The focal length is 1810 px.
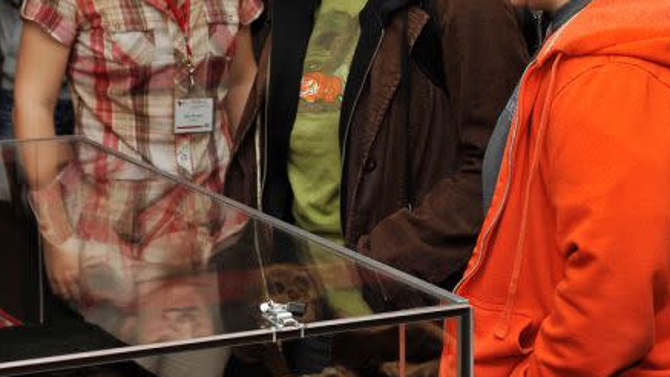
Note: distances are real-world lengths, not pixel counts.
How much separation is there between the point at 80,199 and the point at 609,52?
3.69 ft

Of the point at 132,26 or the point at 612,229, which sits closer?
the point at 612,229

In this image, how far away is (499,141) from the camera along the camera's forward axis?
2.61 metres

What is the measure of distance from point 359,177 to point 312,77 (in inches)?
8.8

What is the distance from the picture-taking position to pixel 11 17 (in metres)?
4.85

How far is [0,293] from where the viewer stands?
2.63m

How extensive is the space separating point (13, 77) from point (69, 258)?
2.02 metres

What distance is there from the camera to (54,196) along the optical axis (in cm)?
315

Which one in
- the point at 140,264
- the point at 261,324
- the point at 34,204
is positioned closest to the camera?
the point at 261,324

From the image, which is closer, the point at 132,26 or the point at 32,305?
the point at 32,305

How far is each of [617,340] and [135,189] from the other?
111 cm

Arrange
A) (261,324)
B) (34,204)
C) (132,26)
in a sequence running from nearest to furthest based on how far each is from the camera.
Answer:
(261,324) < (34,204) < (132,26)

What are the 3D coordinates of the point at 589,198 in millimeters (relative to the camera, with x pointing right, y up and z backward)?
(322, -13, -2292)

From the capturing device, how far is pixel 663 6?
2.39 metres

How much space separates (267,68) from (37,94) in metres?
0.82

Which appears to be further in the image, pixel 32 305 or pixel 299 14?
pixel 299 14

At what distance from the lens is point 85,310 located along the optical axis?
2377mm

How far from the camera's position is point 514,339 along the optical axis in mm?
2483

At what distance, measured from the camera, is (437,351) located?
7.14ft

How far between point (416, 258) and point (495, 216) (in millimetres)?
390

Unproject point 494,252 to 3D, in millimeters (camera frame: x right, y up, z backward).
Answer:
(223, -89, -2531)

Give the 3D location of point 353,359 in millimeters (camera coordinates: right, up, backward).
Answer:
(22, -205, -2170)

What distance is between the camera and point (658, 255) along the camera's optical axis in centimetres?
231
